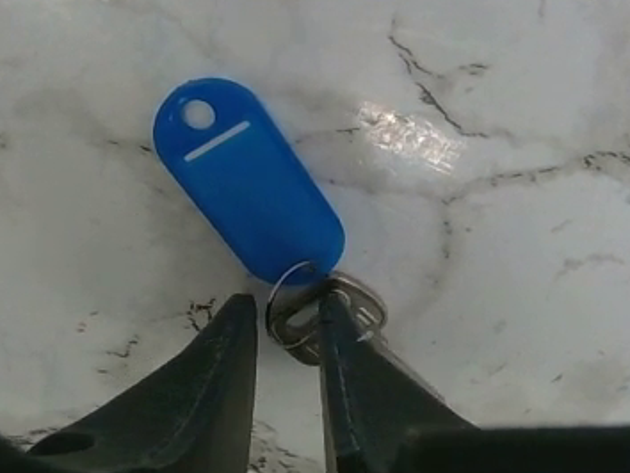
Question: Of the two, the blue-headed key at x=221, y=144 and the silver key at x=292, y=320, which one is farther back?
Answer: the silver key

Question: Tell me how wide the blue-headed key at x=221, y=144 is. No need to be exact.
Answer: 2 centimetres

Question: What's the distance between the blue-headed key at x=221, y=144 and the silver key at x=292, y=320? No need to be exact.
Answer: 5 centimetres

